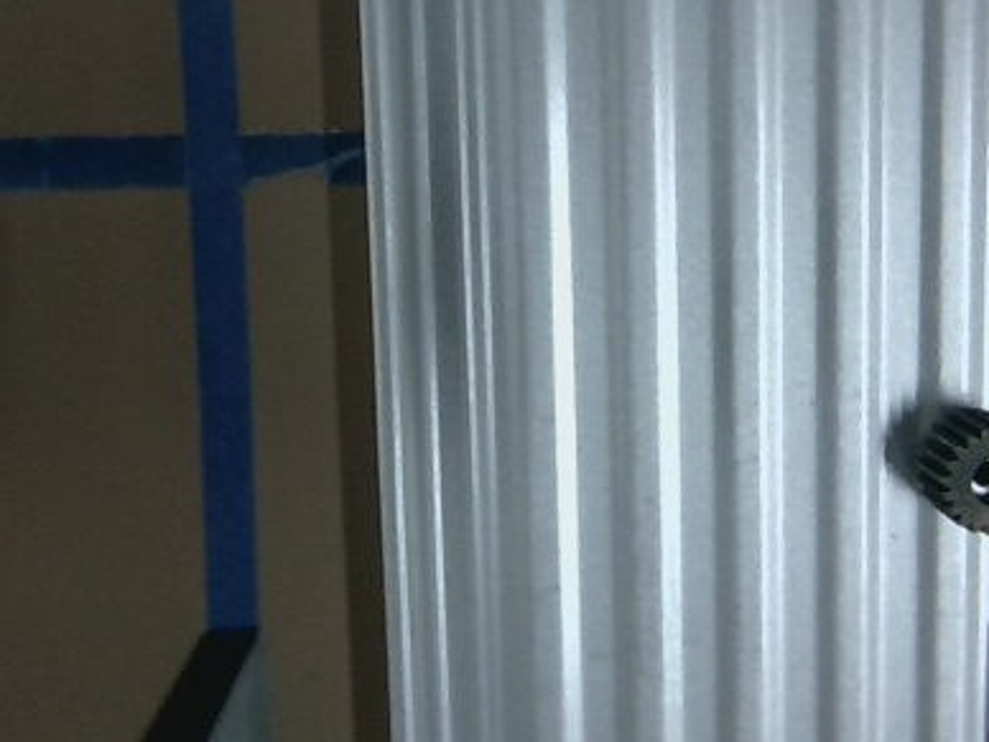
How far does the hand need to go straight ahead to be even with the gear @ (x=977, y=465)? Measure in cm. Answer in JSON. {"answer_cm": 6.5}
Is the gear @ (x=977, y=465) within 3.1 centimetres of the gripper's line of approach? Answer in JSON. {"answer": false}
